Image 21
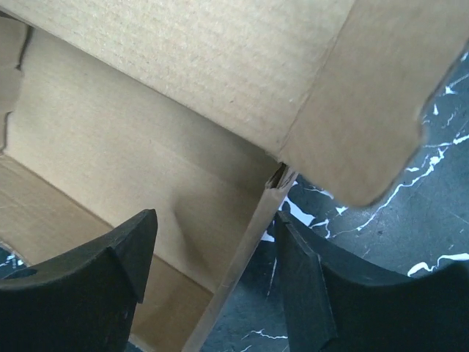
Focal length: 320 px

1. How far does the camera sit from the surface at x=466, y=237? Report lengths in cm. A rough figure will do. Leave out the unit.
16
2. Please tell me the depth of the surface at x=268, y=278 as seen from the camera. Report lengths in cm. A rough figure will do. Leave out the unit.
18
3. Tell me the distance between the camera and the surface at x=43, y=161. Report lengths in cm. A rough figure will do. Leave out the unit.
20
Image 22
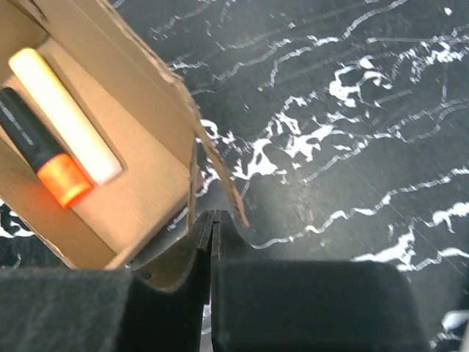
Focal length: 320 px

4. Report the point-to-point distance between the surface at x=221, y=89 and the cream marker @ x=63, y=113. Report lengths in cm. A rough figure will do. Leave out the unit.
12
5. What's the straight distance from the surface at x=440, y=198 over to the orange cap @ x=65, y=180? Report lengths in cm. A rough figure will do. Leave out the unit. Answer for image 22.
28
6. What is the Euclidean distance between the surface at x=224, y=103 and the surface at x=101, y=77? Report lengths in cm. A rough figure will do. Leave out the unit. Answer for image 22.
10
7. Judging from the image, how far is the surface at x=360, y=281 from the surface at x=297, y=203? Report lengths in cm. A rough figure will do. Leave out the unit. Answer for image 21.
11
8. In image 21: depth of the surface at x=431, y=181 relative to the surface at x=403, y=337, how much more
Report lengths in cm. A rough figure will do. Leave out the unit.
11
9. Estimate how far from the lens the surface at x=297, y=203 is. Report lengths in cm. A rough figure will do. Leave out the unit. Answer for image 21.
17
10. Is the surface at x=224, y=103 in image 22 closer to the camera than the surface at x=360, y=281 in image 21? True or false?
False
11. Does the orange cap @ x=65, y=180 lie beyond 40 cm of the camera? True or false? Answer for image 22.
False
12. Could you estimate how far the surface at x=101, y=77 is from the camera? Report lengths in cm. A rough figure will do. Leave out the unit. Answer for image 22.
24
